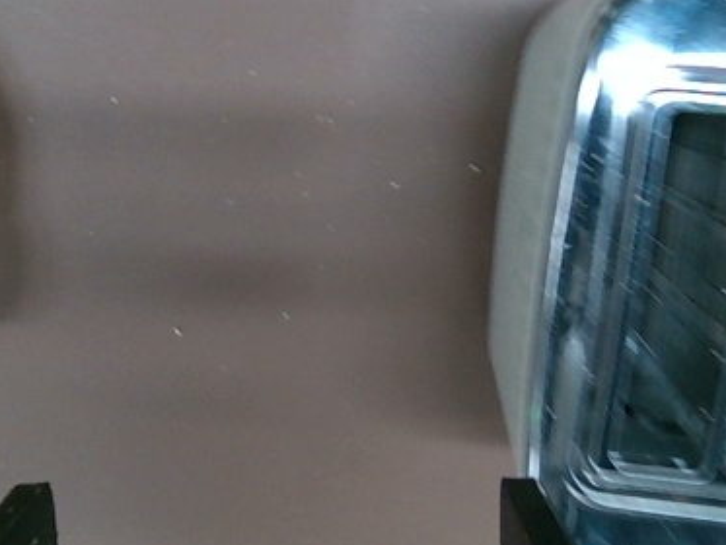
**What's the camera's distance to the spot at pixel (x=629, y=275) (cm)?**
I'd estimate 28.1 cm.

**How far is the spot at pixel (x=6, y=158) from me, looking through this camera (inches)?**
I'd say 18.7 in.

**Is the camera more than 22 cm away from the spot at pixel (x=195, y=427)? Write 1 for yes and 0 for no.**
1

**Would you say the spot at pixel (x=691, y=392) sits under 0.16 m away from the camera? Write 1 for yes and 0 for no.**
0

